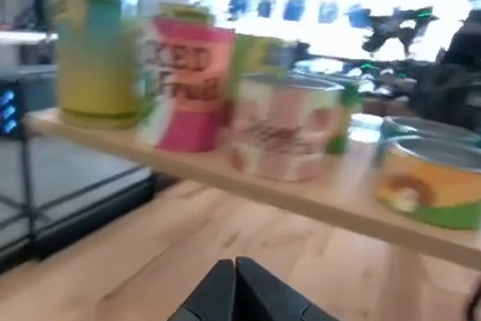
1. Sweeping the pink fruit can at column 186, row 52 closer to the yellow can at column 441, row 176: fingers go on which side of the pink fruit can at column 186, row 52, right or left, in the camera view?
Left.
2. In a mirrored, selfie-style preview of this shot, which way from the pink fruit can at column 186, row 52 is the yellow can at column 441, row 176: left or right?
Left.
3. After rotating the image 180 degrees, would the pink fruit can at column 186, row 52 be shown higher than the yellow can at column 441, row 176?
No.
